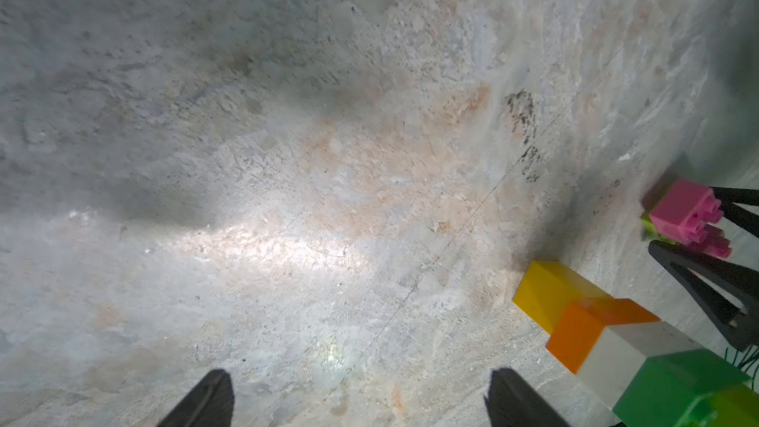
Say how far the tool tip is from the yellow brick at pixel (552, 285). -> 16.2 centimeters
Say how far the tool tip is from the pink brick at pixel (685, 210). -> 27.7 centimeters
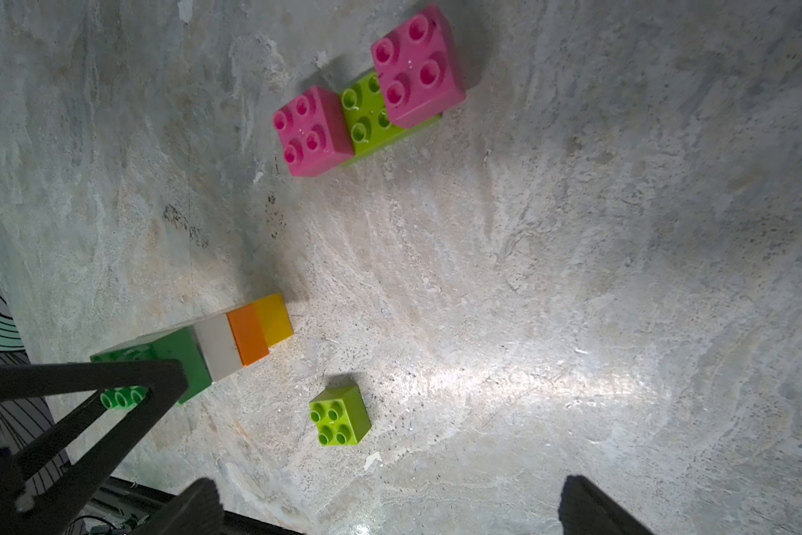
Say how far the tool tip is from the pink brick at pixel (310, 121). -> 16.1 centimeters
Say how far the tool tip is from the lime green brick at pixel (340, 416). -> 13.5 centimeters
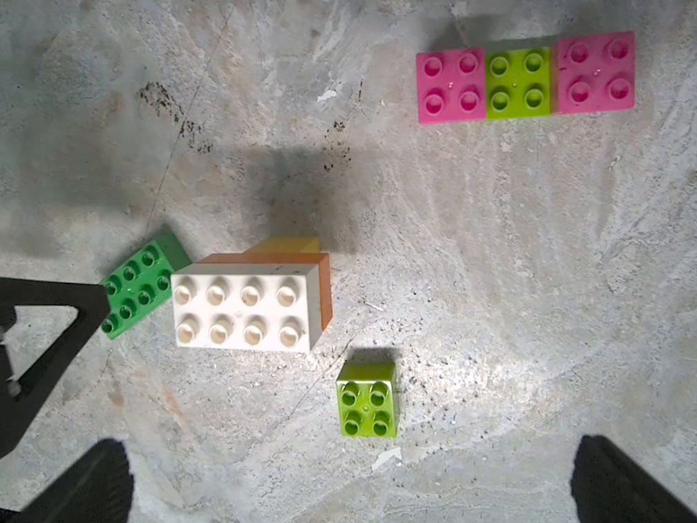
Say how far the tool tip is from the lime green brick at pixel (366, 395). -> 17.4 centimeters
